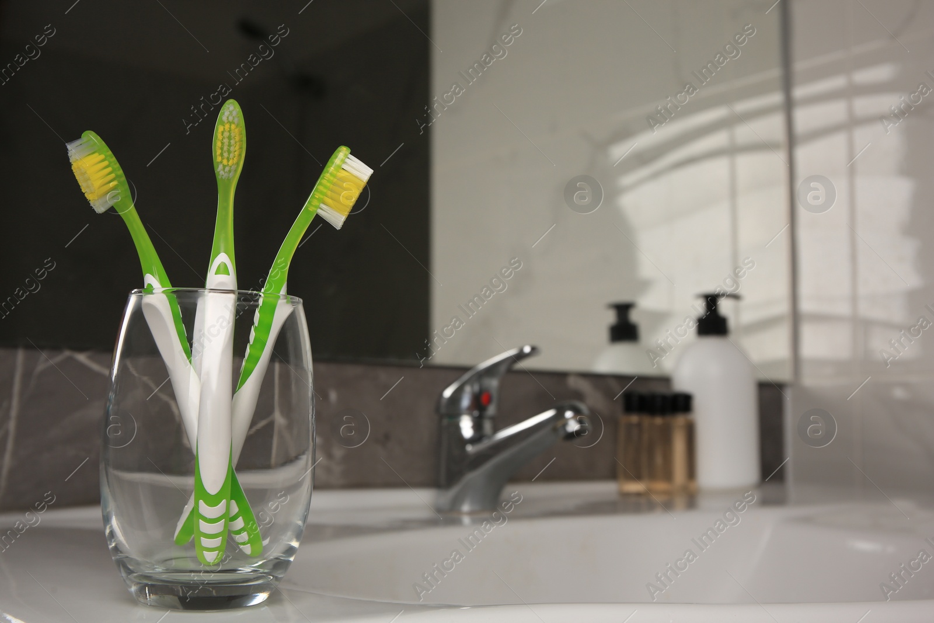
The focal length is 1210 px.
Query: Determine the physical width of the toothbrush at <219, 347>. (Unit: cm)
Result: approx. 1.2 centimetres
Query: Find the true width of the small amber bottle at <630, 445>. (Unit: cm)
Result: approx. 2.0 centimetres
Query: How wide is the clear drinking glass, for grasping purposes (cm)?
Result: approx. 8.6 centimetres
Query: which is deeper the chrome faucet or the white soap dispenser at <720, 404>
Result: the white soap dispenser
